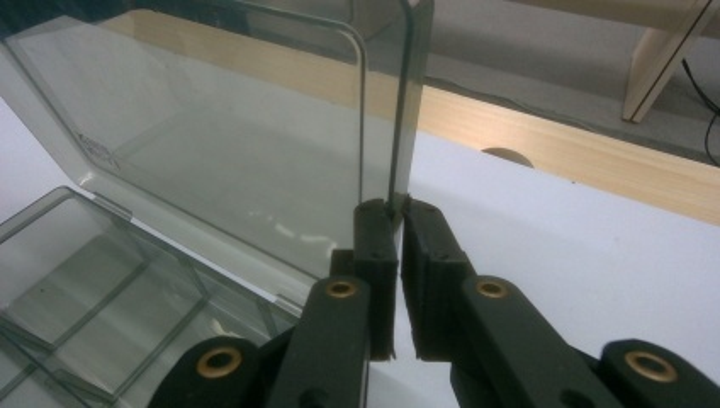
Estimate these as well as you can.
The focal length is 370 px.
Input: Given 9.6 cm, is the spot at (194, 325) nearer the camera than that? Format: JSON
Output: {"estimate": false}
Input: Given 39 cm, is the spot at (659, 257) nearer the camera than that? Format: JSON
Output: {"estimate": true}
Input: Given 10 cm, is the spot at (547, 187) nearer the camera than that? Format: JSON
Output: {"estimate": false}
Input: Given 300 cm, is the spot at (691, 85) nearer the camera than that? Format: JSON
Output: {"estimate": true}
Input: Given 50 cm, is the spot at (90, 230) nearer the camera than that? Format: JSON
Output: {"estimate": true}
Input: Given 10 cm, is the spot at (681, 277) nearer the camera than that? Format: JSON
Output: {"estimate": false}
